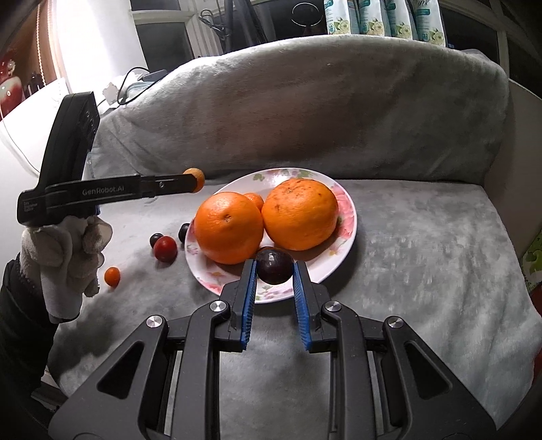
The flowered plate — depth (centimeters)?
roughly 17 centimetres
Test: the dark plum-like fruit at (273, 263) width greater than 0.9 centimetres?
yes
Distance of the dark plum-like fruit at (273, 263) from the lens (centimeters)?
roughly 11 centimetres
